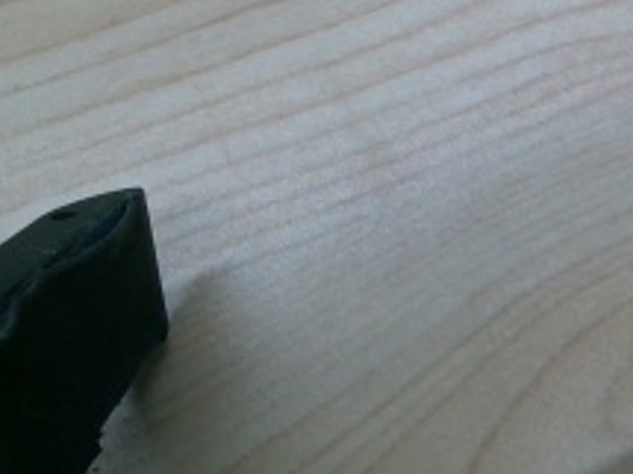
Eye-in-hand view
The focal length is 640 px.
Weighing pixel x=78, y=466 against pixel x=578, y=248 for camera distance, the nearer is pixel x=78, y=466.
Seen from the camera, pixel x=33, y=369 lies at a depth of 6.7 cm.
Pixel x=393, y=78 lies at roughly 11.5 cm from the camera.
